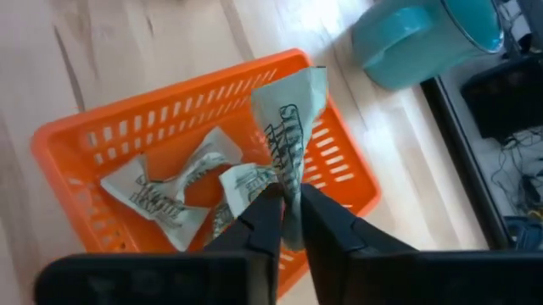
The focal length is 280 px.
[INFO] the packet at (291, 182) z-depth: 9.9 cm
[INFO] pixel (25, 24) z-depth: 15.9 cm
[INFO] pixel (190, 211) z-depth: 16.7 cm
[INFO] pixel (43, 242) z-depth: 13.8 cm
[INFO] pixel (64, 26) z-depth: 16.9 cm
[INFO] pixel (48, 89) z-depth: 15.6 cm
